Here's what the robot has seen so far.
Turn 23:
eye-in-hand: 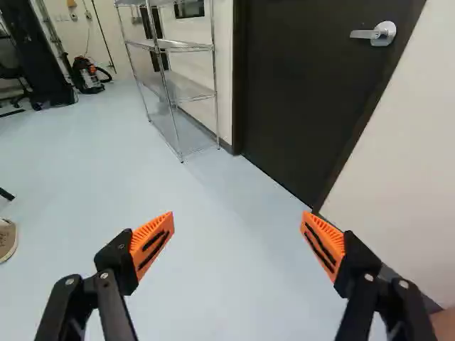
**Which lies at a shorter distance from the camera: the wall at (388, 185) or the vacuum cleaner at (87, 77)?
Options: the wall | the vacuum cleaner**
the wall

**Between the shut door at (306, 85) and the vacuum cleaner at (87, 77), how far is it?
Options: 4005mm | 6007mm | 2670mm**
4005mm

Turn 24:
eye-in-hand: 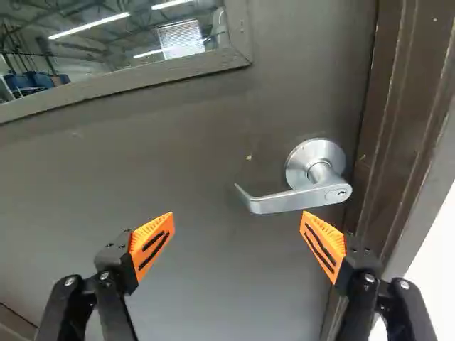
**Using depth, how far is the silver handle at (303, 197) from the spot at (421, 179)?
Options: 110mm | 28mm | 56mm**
110mm

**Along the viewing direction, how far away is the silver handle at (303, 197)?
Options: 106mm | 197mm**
197mm

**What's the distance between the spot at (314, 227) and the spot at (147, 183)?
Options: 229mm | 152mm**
229mm

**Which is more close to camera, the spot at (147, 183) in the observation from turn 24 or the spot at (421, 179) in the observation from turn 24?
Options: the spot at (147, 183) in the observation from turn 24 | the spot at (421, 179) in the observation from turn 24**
the spot at (421, 179) in the observation from turn 24

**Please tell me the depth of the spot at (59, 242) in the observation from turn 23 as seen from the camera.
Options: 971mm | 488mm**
971mm

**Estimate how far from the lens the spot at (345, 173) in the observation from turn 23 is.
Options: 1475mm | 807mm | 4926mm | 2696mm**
807mm

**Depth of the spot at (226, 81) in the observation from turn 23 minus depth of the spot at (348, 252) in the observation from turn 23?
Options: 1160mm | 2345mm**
1160mm

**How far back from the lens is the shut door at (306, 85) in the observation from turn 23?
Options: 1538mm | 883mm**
883mm

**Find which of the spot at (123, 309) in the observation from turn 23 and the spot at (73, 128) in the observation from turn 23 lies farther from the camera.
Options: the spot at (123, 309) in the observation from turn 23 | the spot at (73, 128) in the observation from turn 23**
the spot at (73, 128) in the observation from turn 23

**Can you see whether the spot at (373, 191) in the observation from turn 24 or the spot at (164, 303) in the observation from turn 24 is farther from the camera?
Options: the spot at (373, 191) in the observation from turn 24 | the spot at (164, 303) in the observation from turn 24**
the spot at (164, 303) in the observation from turn 24

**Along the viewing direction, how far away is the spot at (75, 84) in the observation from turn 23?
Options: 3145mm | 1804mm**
3145mm

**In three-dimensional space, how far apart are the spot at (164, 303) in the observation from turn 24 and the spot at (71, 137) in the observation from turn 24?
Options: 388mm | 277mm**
388mm

